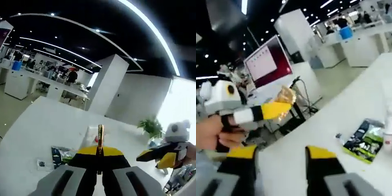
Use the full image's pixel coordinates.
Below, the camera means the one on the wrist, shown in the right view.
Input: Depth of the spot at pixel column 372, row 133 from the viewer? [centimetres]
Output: 33.2
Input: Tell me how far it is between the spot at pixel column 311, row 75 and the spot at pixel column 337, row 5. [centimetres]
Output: 501.1
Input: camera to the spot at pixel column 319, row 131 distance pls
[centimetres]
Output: 51.1
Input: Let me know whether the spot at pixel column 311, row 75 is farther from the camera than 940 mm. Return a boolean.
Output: True
